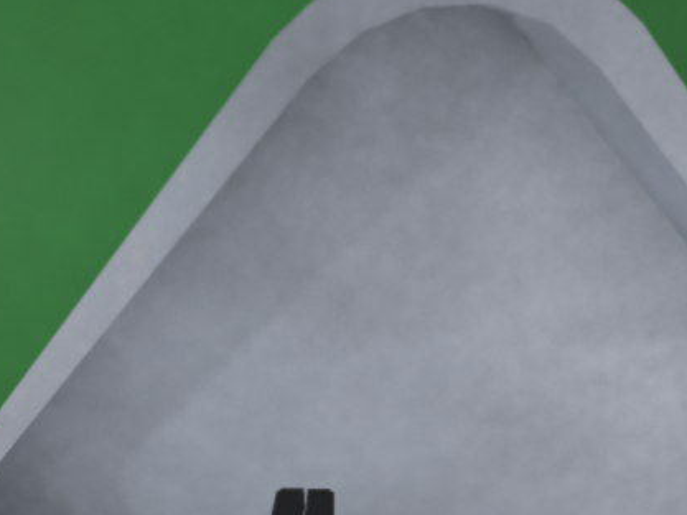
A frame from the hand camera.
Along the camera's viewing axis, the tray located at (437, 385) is 15.6 centimeters out.
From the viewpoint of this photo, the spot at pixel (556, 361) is 15.0 centimeters away.
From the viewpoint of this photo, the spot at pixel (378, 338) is 14.8 centimeters away.
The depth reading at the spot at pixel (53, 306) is 15.1 centimeters.
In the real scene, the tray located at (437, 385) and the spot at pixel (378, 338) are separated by 2.7 centimeters, point to point.
